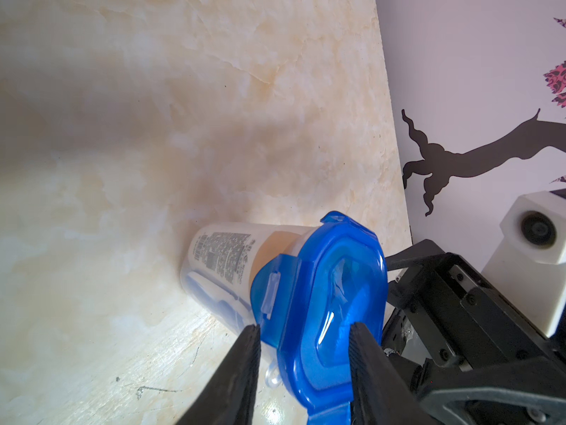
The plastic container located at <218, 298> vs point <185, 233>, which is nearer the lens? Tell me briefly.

I'd say the plastic container located at <218, 298>.

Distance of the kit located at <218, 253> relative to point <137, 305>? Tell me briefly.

Estimated: 82 millimeters.

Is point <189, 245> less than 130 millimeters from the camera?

No.

